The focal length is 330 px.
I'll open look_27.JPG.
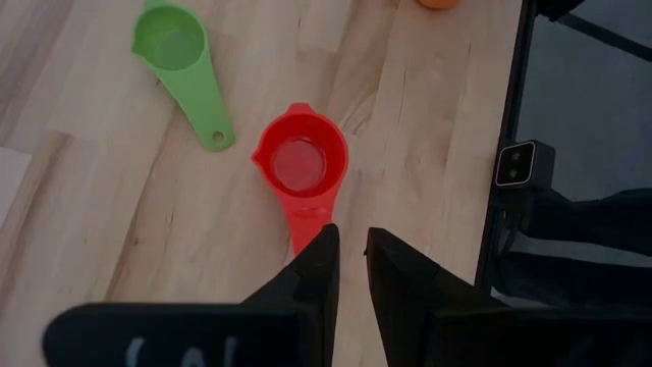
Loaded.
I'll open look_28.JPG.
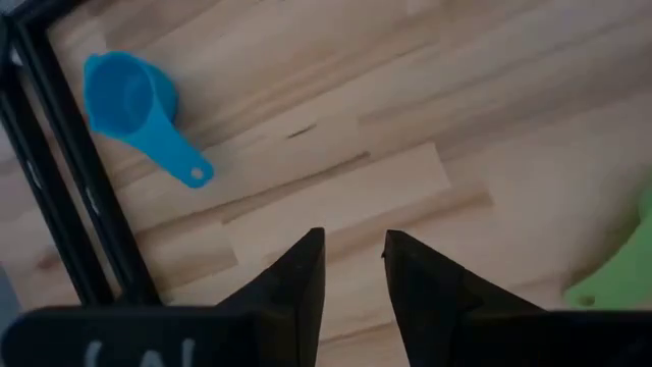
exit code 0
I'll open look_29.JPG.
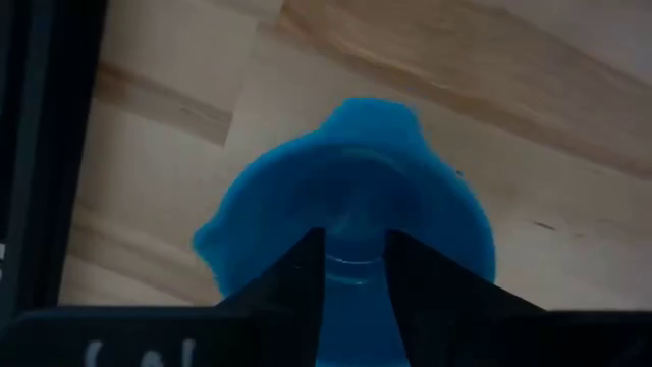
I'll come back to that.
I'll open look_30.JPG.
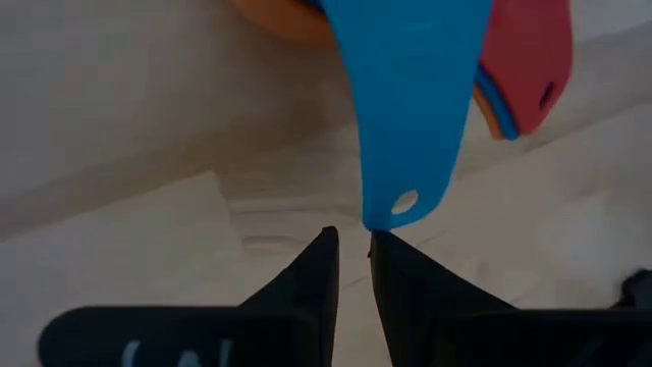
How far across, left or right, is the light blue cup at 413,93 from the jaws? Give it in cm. right by 1.1cm
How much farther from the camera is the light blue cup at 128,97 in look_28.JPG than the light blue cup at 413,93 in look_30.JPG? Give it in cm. 22.7cm
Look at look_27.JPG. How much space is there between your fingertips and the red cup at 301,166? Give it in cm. 21.4cm
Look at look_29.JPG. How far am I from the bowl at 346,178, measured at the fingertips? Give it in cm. 2.4cm
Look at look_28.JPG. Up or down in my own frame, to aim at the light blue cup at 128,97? up
